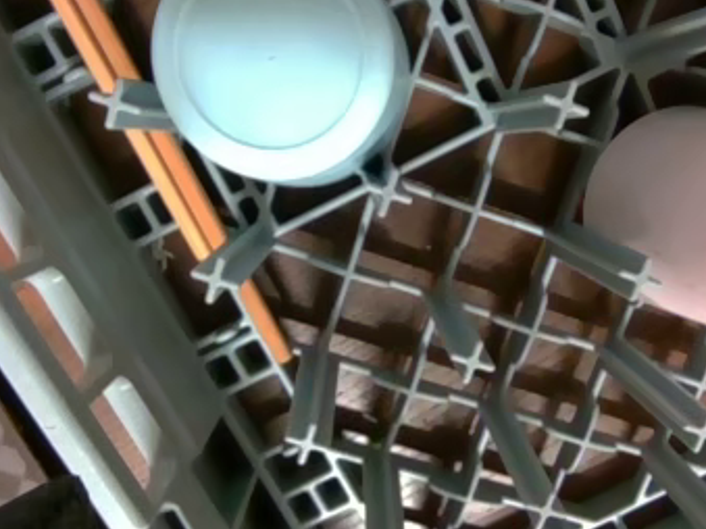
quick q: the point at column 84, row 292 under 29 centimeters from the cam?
Yes
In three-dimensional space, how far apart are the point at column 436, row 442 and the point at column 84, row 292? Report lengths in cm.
Around 15.5 centimeters
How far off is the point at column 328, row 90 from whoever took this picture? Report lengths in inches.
Around 6.3 inches
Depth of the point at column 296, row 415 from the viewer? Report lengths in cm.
Around 22.3 centimeters
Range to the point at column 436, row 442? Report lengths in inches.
Around 11.4 inches
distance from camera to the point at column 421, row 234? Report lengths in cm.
Around 27.2 centimeters
